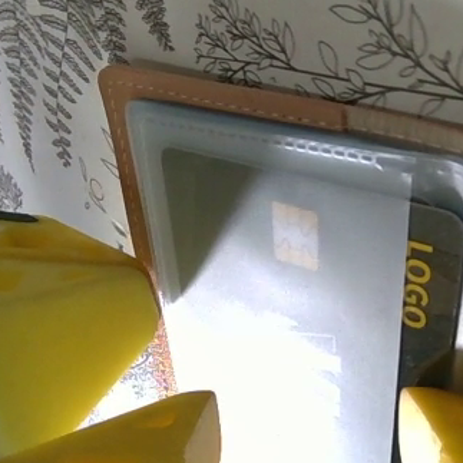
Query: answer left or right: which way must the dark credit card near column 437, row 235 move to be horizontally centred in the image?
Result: left
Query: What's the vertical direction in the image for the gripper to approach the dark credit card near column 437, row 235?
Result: up
